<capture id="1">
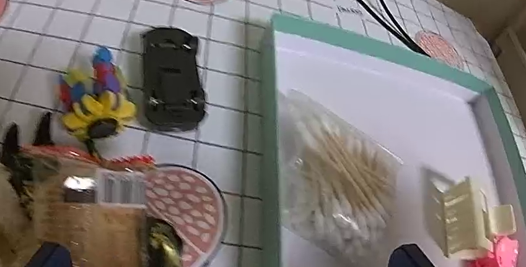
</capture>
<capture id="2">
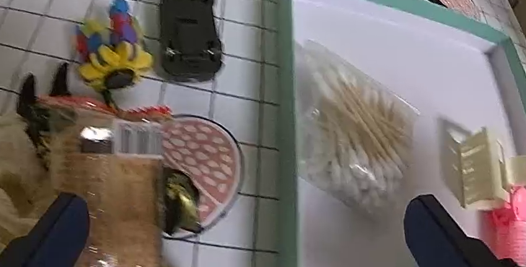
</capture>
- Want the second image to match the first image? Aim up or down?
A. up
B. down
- A.
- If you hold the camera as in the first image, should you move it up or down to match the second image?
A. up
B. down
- B.
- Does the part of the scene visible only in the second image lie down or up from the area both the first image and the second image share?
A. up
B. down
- B.
